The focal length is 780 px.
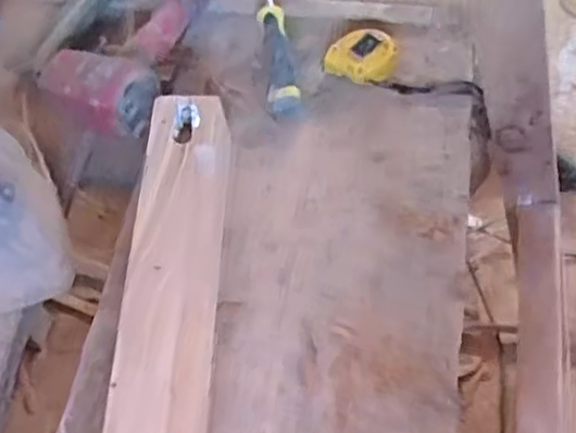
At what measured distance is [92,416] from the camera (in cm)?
60.9

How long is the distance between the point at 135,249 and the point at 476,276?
3.079 feet

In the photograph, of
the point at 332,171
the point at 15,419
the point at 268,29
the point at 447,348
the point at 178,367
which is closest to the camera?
the point at 178,367

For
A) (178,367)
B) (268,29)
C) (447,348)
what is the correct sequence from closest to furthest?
1. (178,367)
2. (447,348)
3. (268,29)

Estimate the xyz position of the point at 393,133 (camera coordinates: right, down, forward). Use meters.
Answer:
(0.100, -0.079, 0.735)

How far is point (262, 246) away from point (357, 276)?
0.282ft

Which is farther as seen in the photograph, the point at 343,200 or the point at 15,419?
the point at 15,419

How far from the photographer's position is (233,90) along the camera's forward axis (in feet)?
2.531

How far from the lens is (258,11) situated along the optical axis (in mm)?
804

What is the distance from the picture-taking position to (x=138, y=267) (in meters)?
0.593

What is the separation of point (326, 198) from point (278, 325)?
127mm

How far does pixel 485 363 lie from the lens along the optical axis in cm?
135.0

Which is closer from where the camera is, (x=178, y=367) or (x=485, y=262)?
(x=178, y=367)

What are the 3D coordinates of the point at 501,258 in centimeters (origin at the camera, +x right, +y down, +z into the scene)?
(39.0, 7.6, 142.4)

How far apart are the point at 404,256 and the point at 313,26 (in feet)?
0.891

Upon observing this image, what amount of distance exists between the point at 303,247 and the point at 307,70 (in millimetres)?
193

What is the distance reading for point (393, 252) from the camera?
670 millimetres

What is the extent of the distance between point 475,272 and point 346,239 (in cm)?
81.5

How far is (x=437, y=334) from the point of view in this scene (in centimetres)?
64.2

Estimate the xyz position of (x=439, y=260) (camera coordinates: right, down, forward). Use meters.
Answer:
(0.130, 0.038, 0.668)

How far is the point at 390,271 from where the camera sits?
26.12 inches

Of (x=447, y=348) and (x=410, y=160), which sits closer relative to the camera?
(x=447, y=348)

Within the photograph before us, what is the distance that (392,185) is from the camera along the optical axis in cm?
71.0
